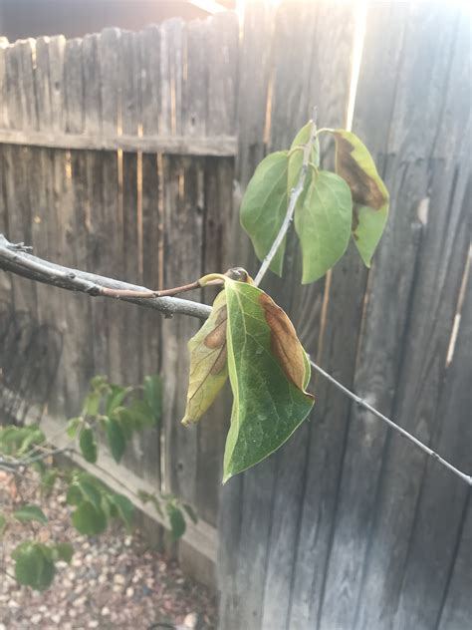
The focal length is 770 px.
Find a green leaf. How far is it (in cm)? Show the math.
Position in the image: (261, 377)
Opposite edges: (259, 289), (263, 459)
Apparent size = sqrt((263 - 259)**2 + (459 - 289)**2) = 170 px
True size ~ 7.3 cm
Distance = focal length * true size / apparent size = 770 * 7.3 / 170 = 33.1 cm
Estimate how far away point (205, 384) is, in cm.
37.0
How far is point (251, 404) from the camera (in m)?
0.33
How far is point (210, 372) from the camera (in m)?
0.37
